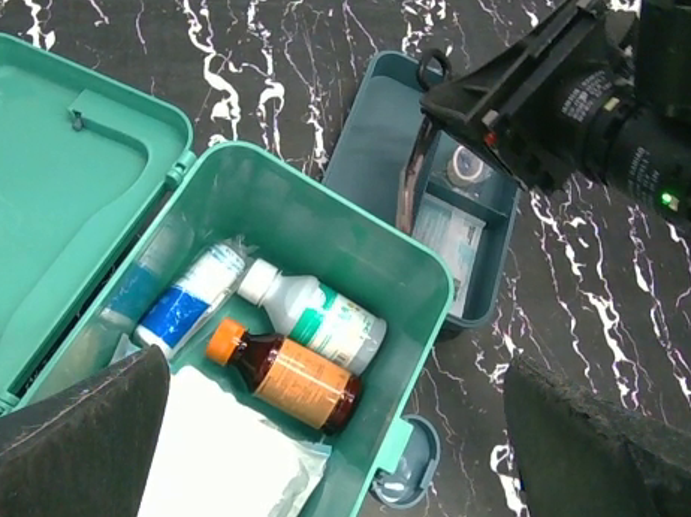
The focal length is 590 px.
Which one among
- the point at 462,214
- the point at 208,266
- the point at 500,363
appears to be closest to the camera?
the point at 208,266

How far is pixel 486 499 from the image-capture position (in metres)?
0.41

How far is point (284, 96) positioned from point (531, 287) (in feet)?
0.86

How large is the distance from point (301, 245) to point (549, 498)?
0.911 feet

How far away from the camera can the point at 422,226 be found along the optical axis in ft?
1.57

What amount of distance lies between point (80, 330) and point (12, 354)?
1.83 inches

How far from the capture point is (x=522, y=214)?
520 mm

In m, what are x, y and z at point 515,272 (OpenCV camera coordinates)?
(0.143, 0.012, 0.495)

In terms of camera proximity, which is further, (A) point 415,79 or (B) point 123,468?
(A) point 415,79

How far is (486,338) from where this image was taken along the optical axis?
46.3 cm

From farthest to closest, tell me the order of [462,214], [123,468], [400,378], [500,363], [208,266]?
[462,214], [500,363], [208,266], [400,378], [123,468]

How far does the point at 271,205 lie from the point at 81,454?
0.27 meters

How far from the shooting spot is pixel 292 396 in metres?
0.36

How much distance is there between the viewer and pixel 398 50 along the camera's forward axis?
0.55 meters

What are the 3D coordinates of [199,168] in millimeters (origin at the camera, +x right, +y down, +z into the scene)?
(-77, -47, 310)

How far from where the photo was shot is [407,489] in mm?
296

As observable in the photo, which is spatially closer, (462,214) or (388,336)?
(388,336)

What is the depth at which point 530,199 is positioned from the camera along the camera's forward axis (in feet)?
1.73

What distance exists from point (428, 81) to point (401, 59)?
3.0 centimetres

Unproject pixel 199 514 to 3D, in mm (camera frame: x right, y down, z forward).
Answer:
(-76, 133, 296)

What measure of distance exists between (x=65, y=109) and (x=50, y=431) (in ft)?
1.04

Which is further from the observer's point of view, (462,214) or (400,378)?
(462,214)

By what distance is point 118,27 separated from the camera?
473 mm
